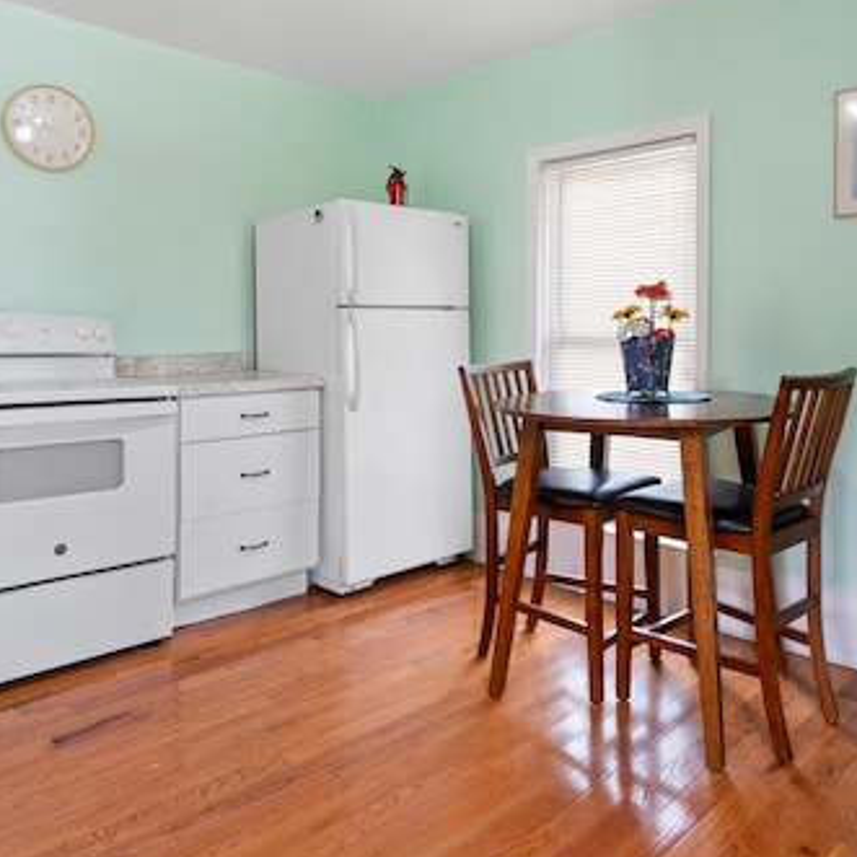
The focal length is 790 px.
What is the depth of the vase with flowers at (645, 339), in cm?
254.7
